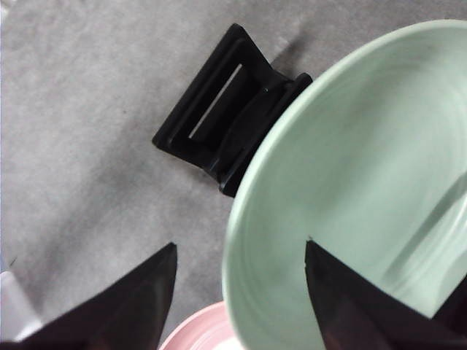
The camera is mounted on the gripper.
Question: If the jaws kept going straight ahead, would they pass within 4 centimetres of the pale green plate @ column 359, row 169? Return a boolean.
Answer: False

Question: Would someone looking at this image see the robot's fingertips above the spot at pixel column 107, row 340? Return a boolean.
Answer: True

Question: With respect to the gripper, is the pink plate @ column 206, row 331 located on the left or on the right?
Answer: left

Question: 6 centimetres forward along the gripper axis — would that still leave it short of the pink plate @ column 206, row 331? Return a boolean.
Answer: True

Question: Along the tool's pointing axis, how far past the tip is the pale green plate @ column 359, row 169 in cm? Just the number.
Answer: 6.8

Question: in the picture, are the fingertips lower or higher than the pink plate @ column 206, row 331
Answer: Higher

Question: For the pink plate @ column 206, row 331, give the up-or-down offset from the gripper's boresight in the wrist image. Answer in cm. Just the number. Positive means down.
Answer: +15.0

